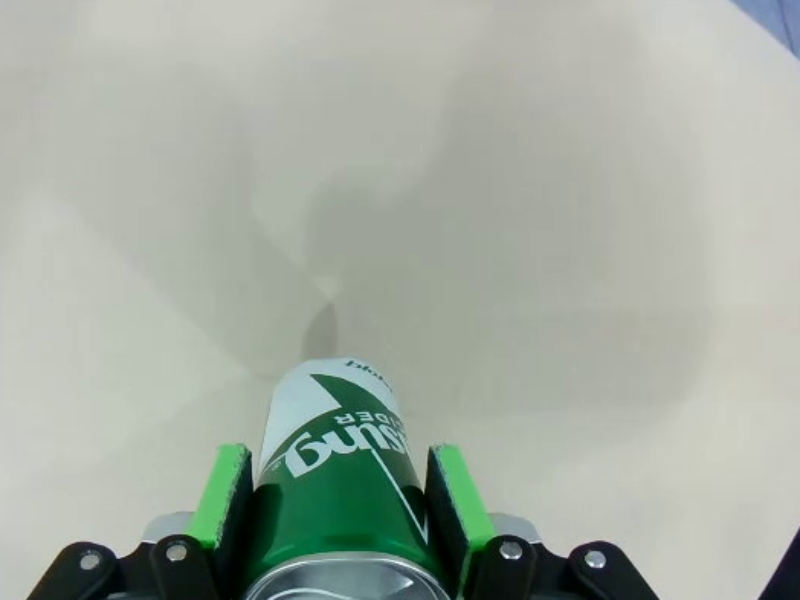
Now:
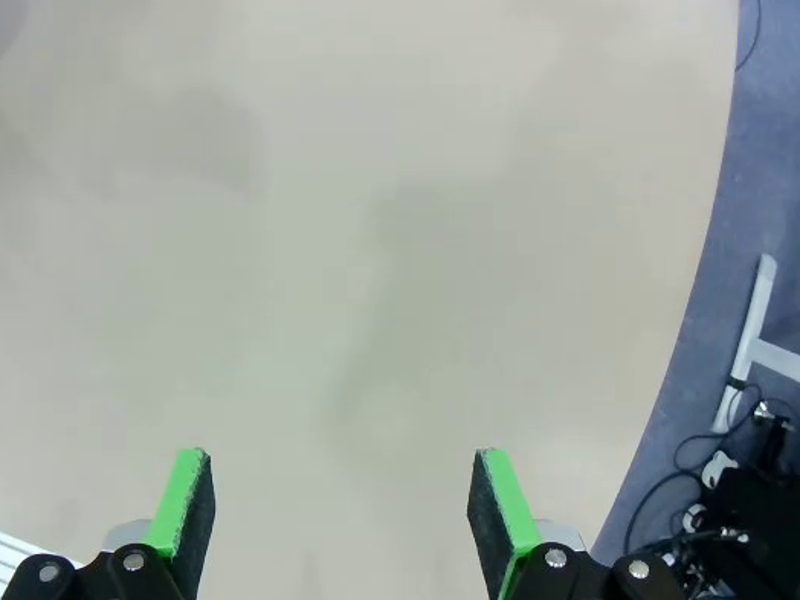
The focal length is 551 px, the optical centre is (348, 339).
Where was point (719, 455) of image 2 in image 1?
hidden
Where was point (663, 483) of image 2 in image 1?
hidden
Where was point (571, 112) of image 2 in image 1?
[781, 402]
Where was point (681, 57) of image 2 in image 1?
out of view
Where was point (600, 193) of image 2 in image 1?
[778, 462]
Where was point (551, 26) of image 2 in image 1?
[789, 326]
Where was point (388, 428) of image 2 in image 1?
out of view
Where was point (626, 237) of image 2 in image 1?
[782, 490]
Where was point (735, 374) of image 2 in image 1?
hidden
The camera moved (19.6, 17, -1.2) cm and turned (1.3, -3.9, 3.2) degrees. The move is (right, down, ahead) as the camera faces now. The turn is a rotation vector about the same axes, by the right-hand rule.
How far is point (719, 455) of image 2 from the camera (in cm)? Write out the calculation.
Same point in image 1: hidden, so can't triangulate
Estimated depth ≈ 122.0 cm
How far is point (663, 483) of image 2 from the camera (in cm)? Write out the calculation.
Same point in image 1: hidden, so can't triangulate
Estimated depth ≈ 126.5 cm
